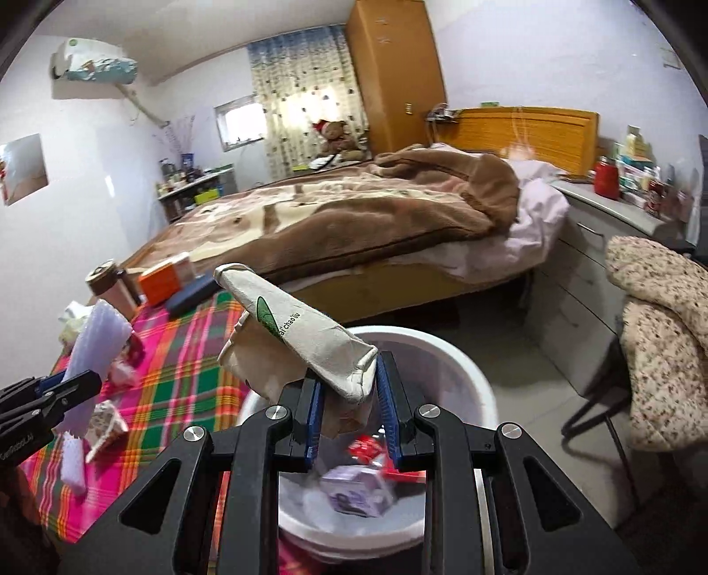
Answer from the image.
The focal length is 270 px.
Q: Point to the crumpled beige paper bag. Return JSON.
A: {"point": [301, 332]}
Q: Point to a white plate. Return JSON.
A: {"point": null}
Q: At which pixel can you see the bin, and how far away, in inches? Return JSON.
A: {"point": [469, 372], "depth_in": 9}
